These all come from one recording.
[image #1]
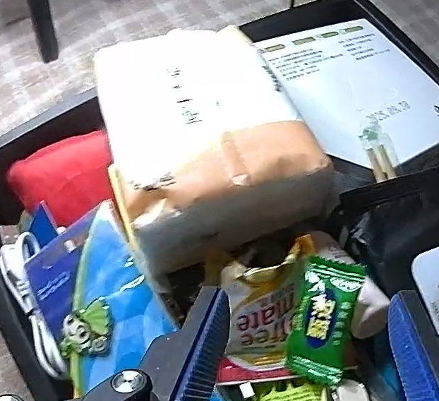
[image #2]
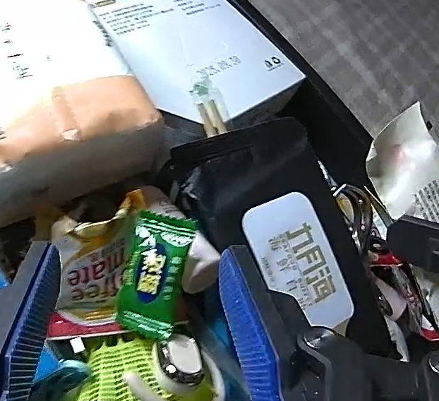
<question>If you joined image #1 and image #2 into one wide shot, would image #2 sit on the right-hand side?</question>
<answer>Yes</answer>
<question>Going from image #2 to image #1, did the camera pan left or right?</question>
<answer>Left</answer>
